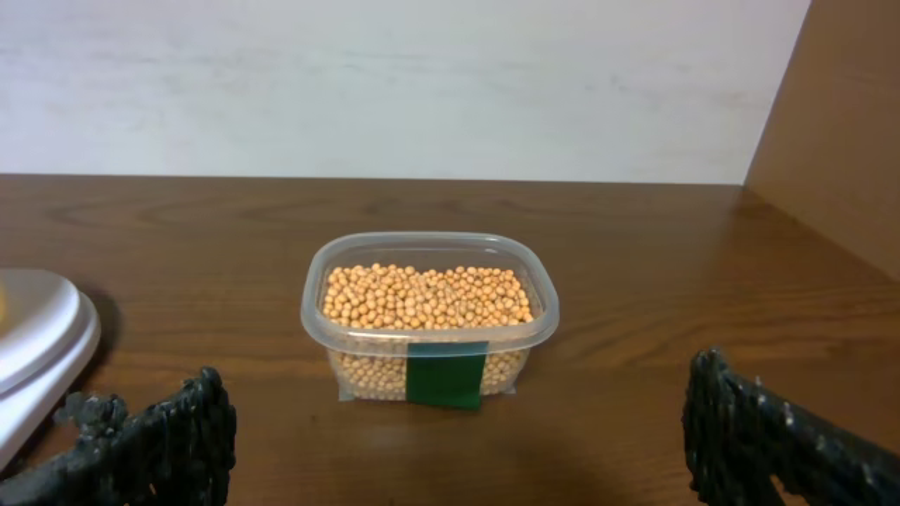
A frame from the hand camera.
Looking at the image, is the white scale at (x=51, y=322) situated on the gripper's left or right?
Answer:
With the gripper as reference, the white scale at (x=51, y=322) sits to the left.
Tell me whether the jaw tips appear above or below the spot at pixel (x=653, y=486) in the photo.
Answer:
In the photo, the jaw tips are above the spot at pixel (x=653, y=486).
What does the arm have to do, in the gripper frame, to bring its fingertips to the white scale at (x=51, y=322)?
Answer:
The TCP reaches the white scale at (x=51, y=322) after a tool-frame translation of 25.4cm left, 9.1cm down and 17.0cm forward.
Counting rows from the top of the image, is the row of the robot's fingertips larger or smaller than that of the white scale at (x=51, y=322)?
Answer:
The row number is larger for the robot's fingertips.
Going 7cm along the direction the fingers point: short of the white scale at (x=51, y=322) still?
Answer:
yes
